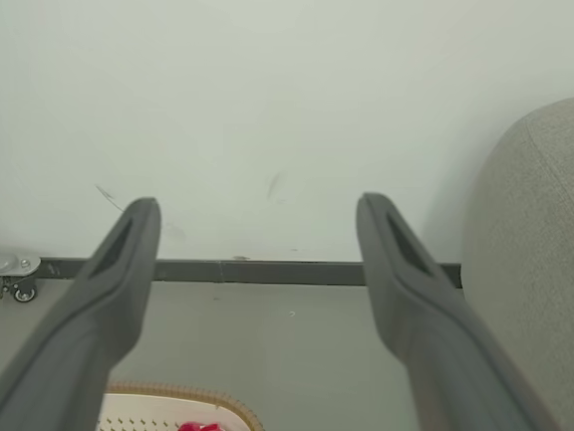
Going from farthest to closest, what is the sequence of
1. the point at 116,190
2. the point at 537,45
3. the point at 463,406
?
the point at 116,190
the point at 537,45
the point at 463,406

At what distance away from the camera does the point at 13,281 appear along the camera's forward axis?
80.6 cm

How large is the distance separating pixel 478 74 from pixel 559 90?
88mm

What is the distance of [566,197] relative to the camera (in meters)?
0.398

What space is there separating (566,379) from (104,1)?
582mm

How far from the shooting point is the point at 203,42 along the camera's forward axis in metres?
0.582

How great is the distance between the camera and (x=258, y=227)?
0.747m

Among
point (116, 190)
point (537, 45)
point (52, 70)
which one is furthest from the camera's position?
point (116, 190)

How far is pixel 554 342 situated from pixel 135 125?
1.761 ft

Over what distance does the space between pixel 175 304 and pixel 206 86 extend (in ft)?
1.206

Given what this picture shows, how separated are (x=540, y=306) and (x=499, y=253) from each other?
0.298 ft

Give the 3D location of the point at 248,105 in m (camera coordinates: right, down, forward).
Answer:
(-0.049, -0.141, 0.627)

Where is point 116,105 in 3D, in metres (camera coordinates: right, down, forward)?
(-0.231, -0.150, 0.648)

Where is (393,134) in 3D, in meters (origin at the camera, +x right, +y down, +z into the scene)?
(0.131, -0.102, 0.627)

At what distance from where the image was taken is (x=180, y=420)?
1.664 feet

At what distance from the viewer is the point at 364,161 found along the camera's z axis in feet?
2.153

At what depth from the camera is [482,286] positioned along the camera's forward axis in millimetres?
516

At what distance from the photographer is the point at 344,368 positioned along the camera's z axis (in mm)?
681

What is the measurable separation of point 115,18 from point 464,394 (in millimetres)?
614

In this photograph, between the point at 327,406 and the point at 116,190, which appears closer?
the point at 327,406

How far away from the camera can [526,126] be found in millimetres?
500

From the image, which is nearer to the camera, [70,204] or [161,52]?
[161,52]

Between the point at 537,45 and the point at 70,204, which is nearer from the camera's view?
the point at 537,45
